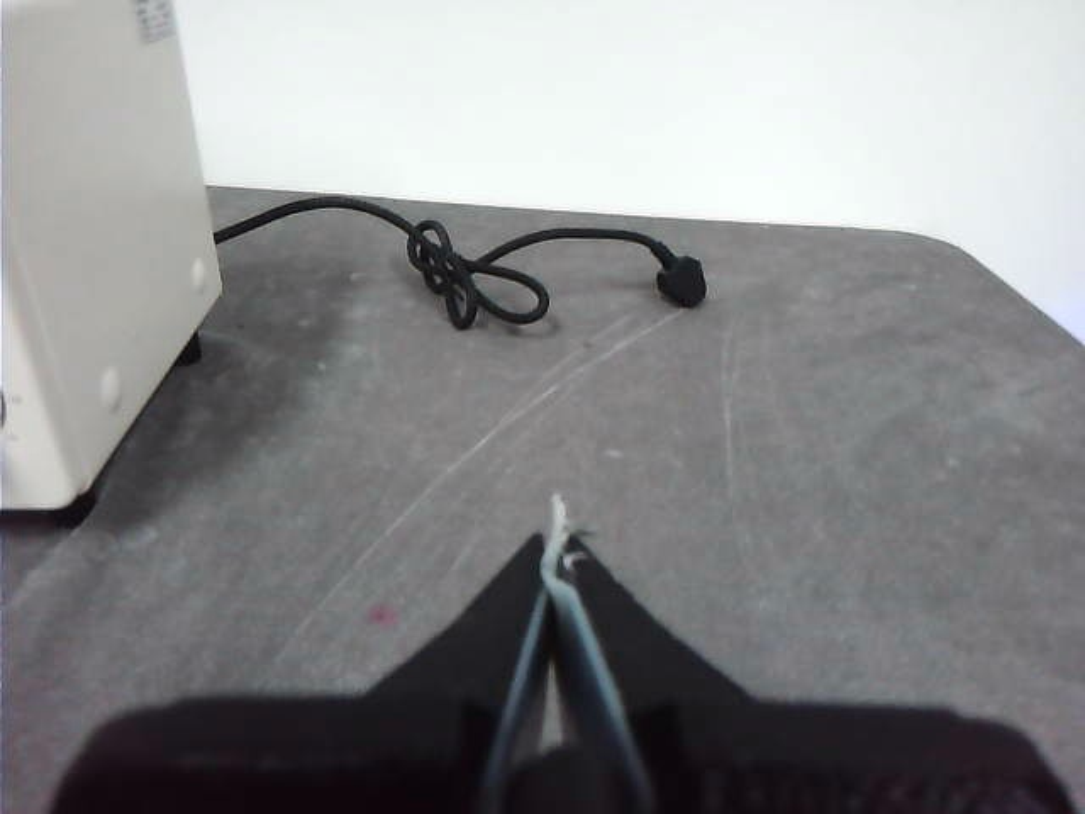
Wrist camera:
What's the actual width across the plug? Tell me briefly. About 0.031 meters across.
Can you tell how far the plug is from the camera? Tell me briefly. Estimated at 0.548 meters.
